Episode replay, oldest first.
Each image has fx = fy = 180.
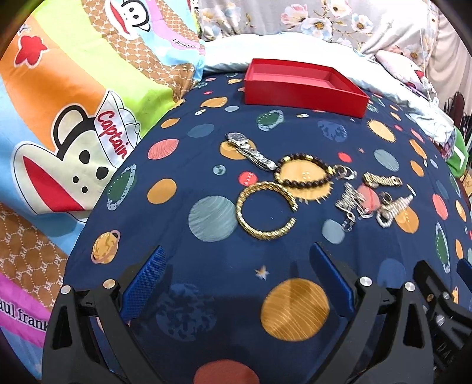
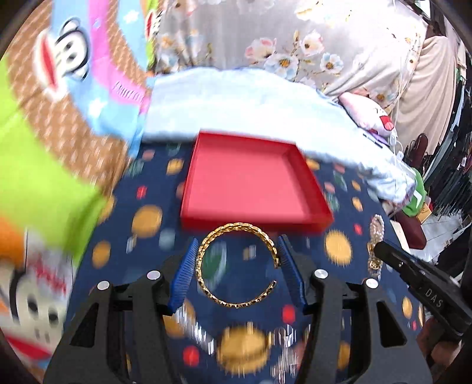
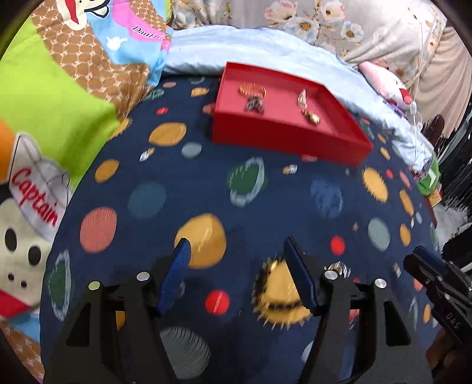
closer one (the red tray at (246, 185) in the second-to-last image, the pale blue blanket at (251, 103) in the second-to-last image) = the red tray
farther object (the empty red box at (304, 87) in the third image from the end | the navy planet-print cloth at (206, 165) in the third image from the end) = the empty red box
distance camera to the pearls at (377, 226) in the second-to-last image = 34 centimeters
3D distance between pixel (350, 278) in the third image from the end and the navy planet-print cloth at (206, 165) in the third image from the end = 19 centimeters
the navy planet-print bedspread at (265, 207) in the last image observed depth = 19 centimeters
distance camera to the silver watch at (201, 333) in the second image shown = 17 centimeters
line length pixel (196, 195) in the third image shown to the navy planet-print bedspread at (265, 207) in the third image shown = 7 centimeters
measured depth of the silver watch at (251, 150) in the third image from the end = 22 centimeters
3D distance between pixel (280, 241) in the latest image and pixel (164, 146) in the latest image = 18 centimeters
